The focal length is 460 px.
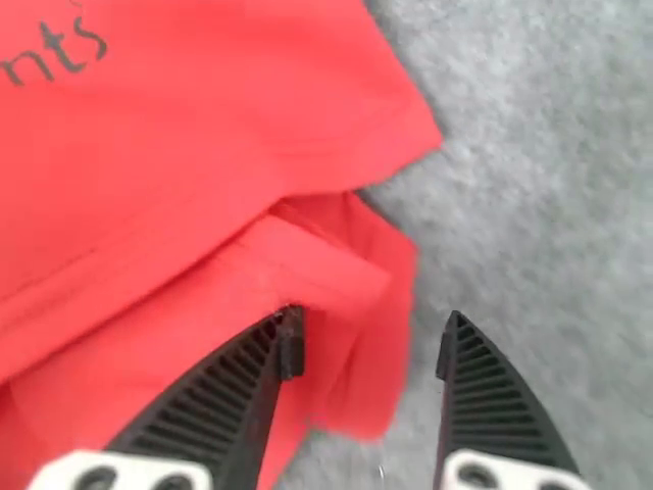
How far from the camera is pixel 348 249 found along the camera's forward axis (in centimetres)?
14.1

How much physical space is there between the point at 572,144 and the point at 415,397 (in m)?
0.10

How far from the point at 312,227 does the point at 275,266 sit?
0.055 feet

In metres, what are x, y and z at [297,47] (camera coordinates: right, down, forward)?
(-0.012, -0.063, 0.146)

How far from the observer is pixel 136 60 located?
0.464ft

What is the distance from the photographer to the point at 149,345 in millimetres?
134

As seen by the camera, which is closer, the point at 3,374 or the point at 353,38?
the point at 3,374

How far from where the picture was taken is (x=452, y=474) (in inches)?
2.90

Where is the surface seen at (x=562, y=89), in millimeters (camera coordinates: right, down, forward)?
(78, -54, 159)

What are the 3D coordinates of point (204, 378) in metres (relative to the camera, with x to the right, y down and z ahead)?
(-0.028, 0.028, 0.097)

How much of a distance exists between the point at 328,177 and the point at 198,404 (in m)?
0.08

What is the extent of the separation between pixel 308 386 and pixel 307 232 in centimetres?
4.7

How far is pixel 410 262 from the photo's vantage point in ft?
0.49

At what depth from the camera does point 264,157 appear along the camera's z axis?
5.38 inches

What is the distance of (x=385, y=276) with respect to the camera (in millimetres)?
139

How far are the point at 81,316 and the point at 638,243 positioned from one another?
18.0 centimetres

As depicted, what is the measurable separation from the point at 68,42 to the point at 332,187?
9.1 centimetres

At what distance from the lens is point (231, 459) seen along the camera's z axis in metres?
0.08

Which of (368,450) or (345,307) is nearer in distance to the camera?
(345,307)

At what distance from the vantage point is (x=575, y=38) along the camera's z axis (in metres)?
0.16

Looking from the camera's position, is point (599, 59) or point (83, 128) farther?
point (599, 59)
